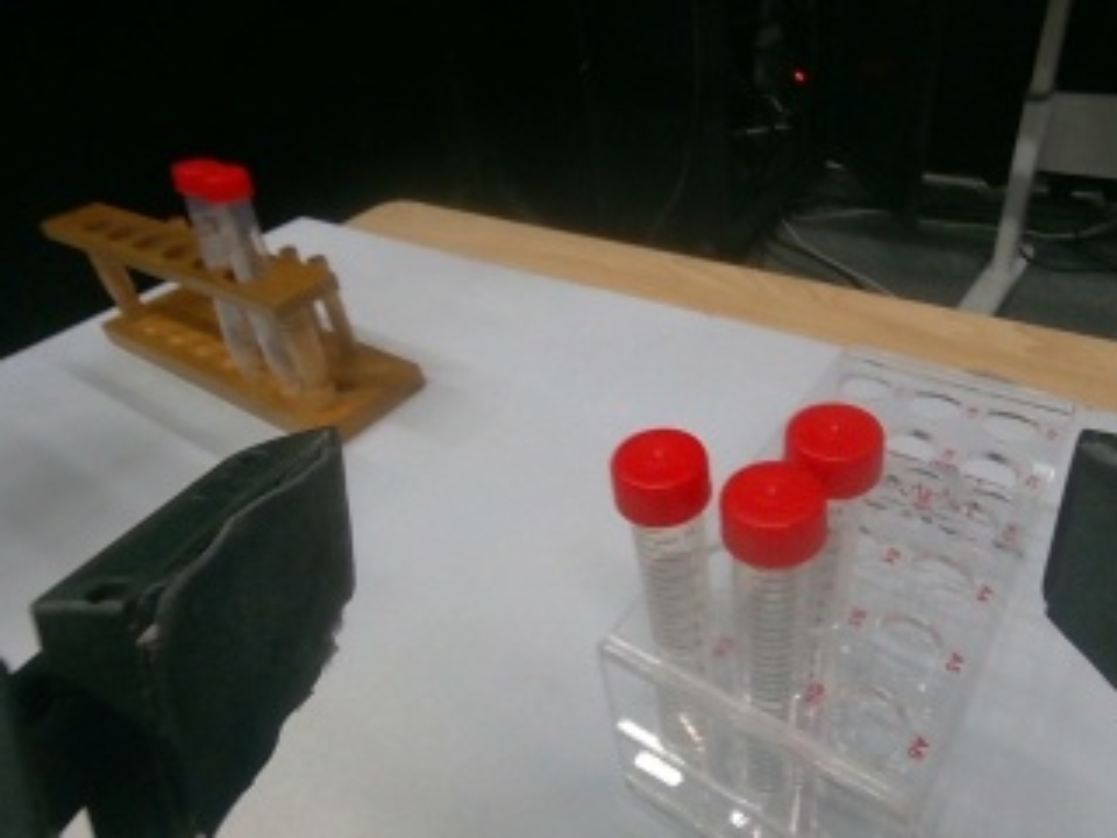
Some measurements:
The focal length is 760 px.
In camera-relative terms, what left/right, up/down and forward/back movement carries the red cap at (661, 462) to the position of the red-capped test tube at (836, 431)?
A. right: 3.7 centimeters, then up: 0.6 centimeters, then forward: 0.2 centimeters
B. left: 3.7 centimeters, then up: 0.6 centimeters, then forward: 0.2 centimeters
A.
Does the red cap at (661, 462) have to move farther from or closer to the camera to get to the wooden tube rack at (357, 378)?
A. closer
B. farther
B.
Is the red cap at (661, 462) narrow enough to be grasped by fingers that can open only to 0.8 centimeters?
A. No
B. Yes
A.
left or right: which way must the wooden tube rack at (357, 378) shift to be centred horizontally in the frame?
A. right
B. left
A.
